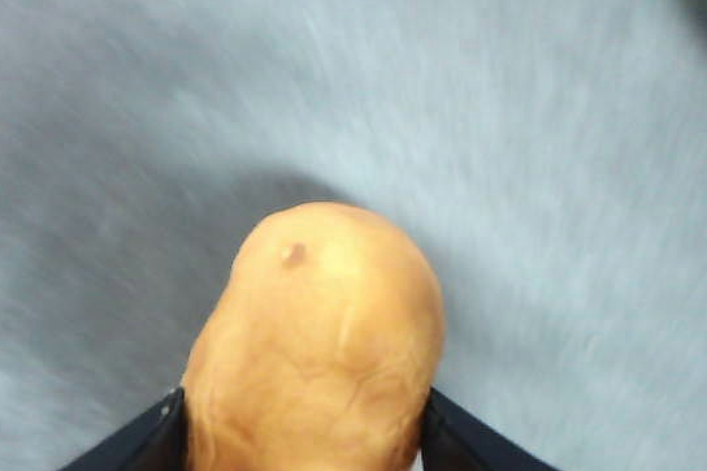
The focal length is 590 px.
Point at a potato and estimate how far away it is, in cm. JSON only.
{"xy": [313, 392], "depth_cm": 11.0}
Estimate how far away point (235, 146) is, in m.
0.186
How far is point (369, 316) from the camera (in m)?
0.111
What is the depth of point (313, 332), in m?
0.110
